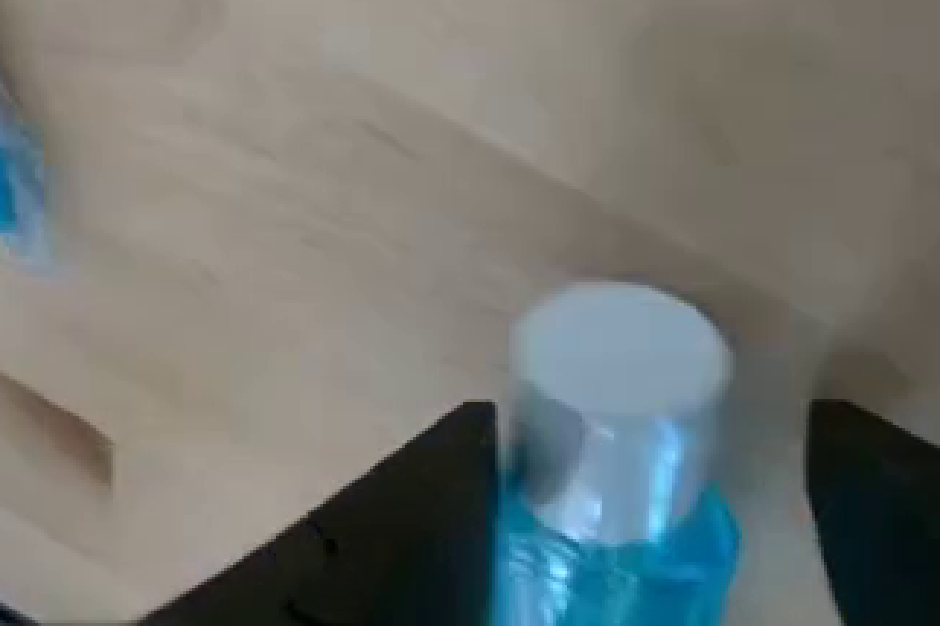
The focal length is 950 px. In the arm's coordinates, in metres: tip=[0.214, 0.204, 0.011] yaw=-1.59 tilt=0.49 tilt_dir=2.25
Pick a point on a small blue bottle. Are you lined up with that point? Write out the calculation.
Small blue bottle: at (600, 510)
Where the gripper would land: (651, 435)
Error right in the image: about -0.002 m
Error up in the image: about 0.000 m
Image right, in the arm's axes = (cos(yaw), sin(yaw)) = (cos(-1.59), sin(-1.59)) = (-0.019, -1.000)
Image up, in the arm's axes = (-sin(yaw), cos(yaw)) = (1.000, -0.019)
Move = error right * image right + error up * image up = -0.002 * (-0.019, -1.000) + 0.000 * (1.000, -0.019) = (0.000, 0.002) m
Goal = tip + move = (0.214, 0.204) + (0.000, 0.002) = (0.214, 0.206) m
Distance to move = sqrt(0.000^2 + 0.002^2) = 0.002 m
Lined up (within 0.02 m)? 0.002 < 0.02, so yes
